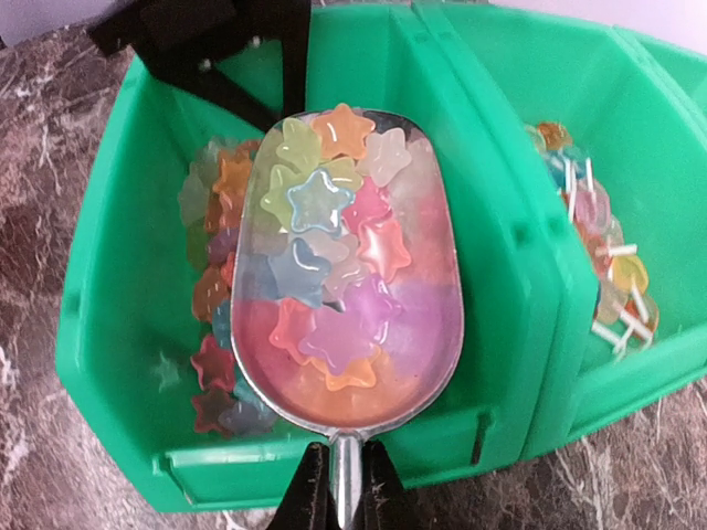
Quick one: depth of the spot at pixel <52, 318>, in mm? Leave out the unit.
155
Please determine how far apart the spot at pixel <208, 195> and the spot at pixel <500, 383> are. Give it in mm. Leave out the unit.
137
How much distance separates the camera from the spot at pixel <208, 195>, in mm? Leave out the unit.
159
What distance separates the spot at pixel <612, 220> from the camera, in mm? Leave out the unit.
166
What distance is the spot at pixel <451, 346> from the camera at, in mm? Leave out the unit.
93
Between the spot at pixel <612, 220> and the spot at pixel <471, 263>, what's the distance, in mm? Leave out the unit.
125
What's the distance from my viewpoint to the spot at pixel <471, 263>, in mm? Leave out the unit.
105
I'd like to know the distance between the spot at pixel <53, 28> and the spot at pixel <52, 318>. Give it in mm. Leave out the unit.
409
